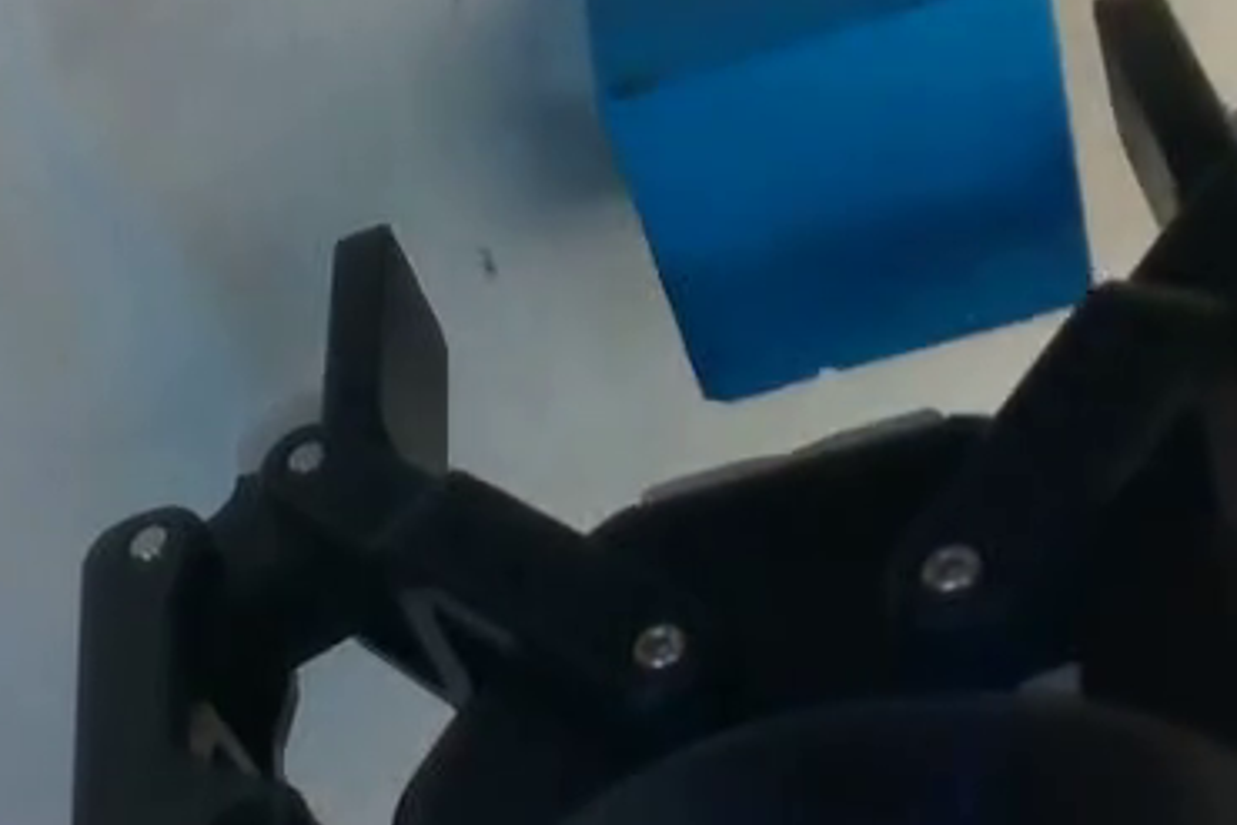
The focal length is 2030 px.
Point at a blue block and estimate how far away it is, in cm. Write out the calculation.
Location: (837, 75)
Opposite edges: (614, 155), (1055, 19)
Size in pixels = √((1055 - 614)² + (155 - 19)²) = 461 px
Real size ≈ 4.9 cm
Depth = focal length · real size / size in pixels = 2030 · 4.9 / 461 = 21.6 cm
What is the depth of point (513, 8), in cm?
27.2
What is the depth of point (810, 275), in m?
0.24
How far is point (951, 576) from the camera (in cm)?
13.6
